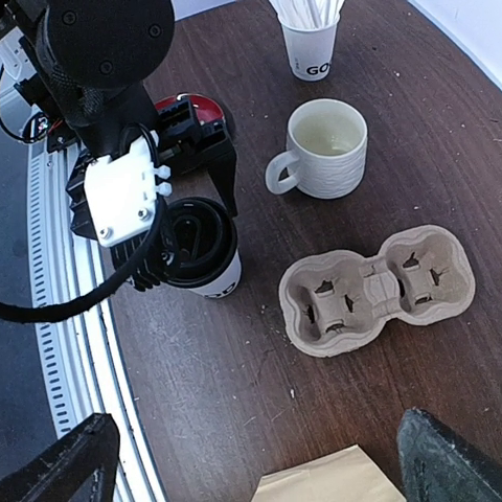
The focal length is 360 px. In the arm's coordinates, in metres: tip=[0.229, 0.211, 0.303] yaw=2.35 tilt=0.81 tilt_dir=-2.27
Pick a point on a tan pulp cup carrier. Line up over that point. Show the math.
Tan pulp cup carrier: at (339, 295)
Spot straight below the gripper: (288, 401)
Gap right in the picture ≈ 0.064 m
Gap up in the picture ≈ 0.116 m
Picture right, in the arm's axes = (cos(yaw), sin(yaw)) = (cos(2.35), sin(2.35)) = (-0.703, 0.711)
Picture up, in the arm's axes = (-sin(yaw), cos(yaw)) = (-0.711, -0.703)
Move = gap right × picture right + gap up × picture up = 0.064 × (-0.703, 0.711) + 0.116 × (-0.711, -0.703) = (-0.127, -0.036) m
Target = tip + move = (0.229, 0.211) + (-0.127, -0.036) = (0.102, 0.175) m
Length of the move = √((-0.127)² + (-0.036)²) = 0.132 m
Lined up before the move (within 0.02 m)? 0.132 ≥ 0.02, so no
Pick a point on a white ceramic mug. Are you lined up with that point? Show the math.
White ceramic mug: at (323, 161)
Spot straight below the gripper: (288, 401)
Gap right in the picture ≈ 0.054 m
Gap up in the picture ≈ 0.242 m
Picture right, in the arm's axes = (cos(yaw), sin(yaw)) = (cos(2.35), sin(2.35)) = (-0.703, 0.711)
Picture up, in the arm's axes = (-sin(yaw), cos(yaw)) = (-0.711, -0.703)
Move = gap right × picture right + gap up × picture up = 0.054 × (-0.703, 0.711) + 0.242 × (-0.711, -0.703) = (-0.210, -0.132) m
Target = tip + move = (0.229, 0.211) + (-0.210, -0.132) = (0.019, 0.079) m
Length of the move = √((-0.210)² + (-0.132)²) = 0.248 m
Lined up (within 0.02 m)? 0.248 ≥ 0.02, so no
